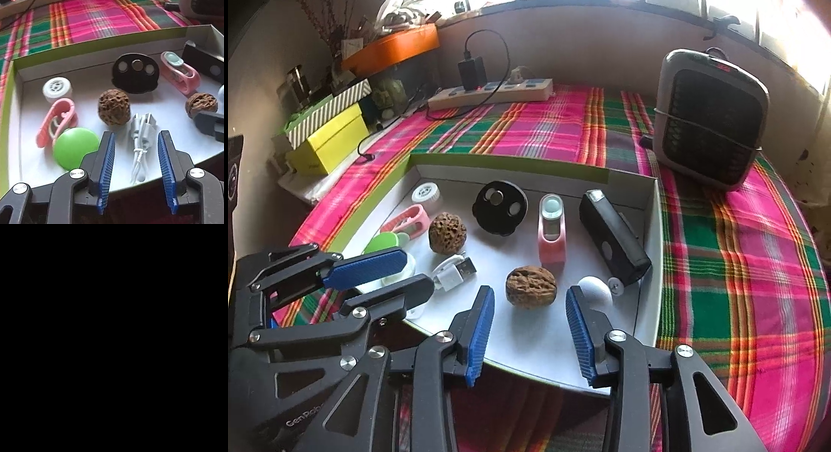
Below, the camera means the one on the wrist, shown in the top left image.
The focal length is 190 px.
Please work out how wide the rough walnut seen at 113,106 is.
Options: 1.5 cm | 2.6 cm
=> 2.6 cm
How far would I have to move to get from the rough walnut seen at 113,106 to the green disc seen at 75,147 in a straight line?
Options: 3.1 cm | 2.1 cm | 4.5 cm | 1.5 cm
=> 4.5 cm
